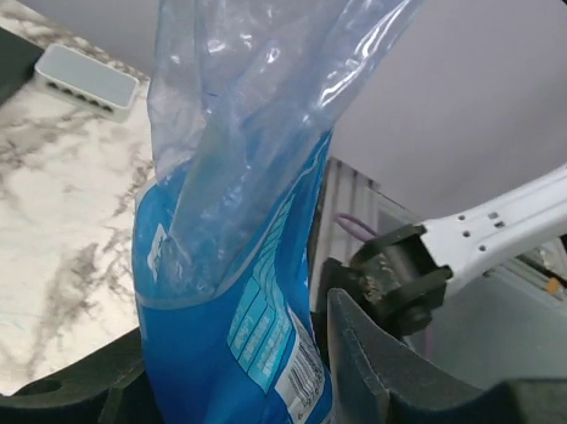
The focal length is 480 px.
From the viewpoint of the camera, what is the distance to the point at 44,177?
459 mm

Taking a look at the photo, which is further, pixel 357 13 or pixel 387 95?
pixel 387 95

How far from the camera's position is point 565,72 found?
1.968 feet

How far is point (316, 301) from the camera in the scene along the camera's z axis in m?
0.515

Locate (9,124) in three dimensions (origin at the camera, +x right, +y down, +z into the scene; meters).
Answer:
(-0.274, -0.087, 0.480)

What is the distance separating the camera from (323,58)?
3.46 inches

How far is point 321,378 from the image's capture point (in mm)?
116

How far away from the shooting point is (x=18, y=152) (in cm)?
46.3

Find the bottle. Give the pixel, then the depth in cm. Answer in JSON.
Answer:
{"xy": [241, 306], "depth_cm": 8.7}

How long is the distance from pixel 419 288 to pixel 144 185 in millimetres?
306

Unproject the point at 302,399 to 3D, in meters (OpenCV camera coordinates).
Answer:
(0.004, 0.042, 0.105)

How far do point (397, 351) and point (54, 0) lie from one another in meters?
0.707

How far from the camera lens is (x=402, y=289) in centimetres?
40.4

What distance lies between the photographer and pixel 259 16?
0.297 ft

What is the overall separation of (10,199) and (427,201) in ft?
1.906

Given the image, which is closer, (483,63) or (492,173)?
(483,63)

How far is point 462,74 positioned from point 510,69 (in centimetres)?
5.7

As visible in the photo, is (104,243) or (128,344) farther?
(104,243)
